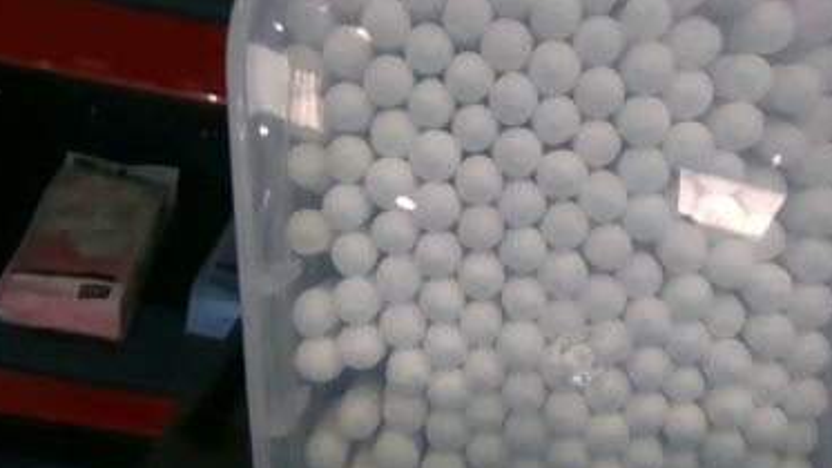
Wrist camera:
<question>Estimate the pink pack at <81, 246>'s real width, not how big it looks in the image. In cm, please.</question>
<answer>12 centimetres</answer>
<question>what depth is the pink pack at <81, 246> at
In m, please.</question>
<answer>0.71 metres</answer>
